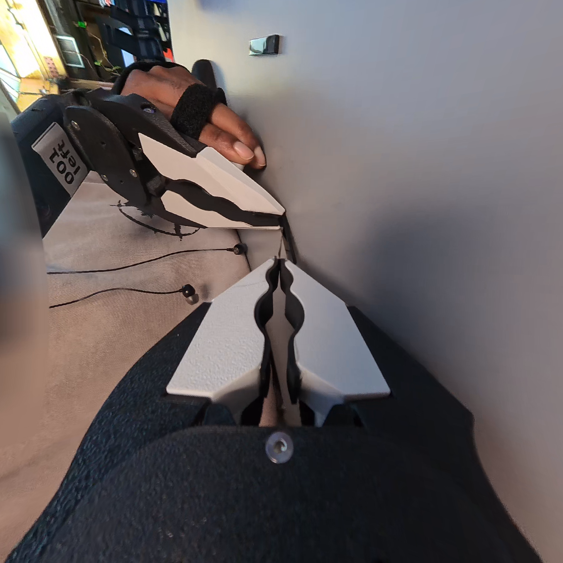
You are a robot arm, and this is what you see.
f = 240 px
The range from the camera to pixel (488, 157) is 6 cm.
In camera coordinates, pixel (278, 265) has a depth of 13 cm.
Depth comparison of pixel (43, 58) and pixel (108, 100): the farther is pixel (43, 58).
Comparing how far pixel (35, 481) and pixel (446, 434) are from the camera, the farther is pixel (35, 481).
